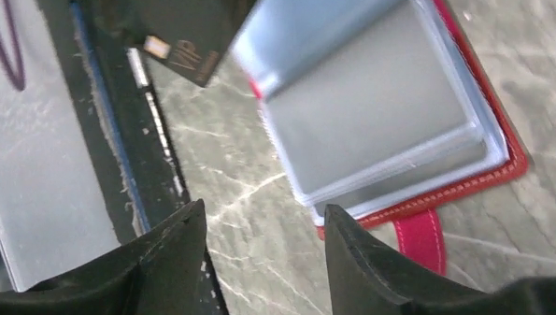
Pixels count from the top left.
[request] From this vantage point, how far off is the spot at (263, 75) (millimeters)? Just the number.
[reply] 207
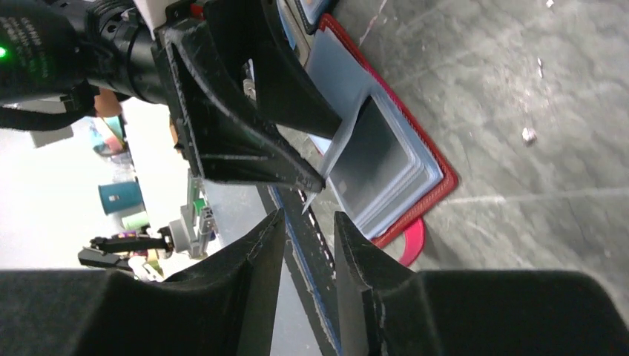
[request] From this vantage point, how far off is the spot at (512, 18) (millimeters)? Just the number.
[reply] 140
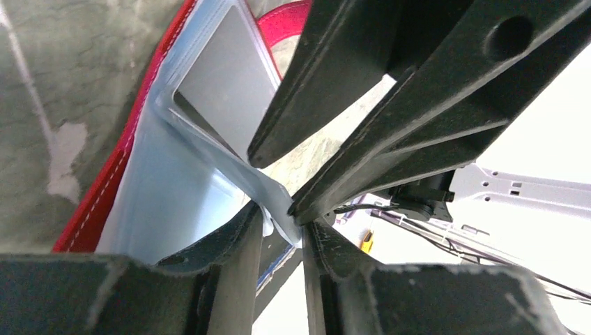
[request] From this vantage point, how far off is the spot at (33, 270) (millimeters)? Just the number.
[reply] 33
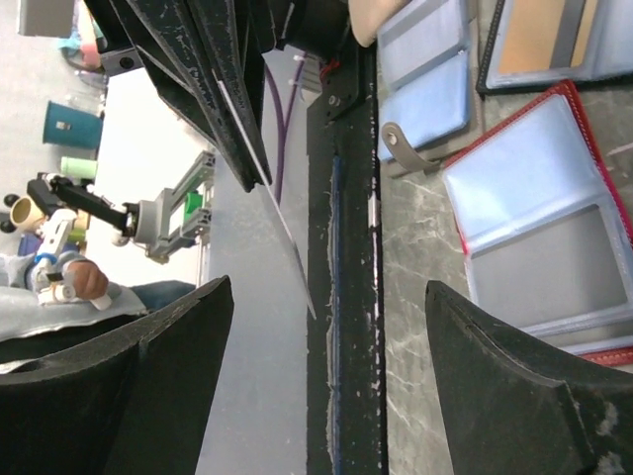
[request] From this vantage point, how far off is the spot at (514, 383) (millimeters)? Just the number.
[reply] 70
